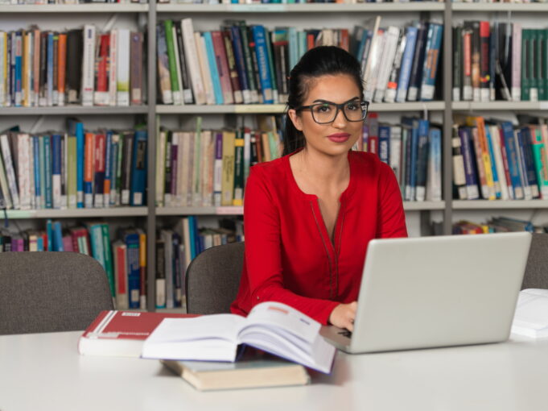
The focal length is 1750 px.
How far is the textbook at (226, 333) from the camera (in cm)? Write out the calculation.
Opposite edges: (149, 334), (336, 349)
Actual span ≈ 34.6 cm
Span in the image = √((336 − 149)² + (349 − 334)²) = 188 px
Distance from the camera = focal length × actual span ÷ span in the image = 1750 × 34.6 ÷ 188 = 322.1 cm
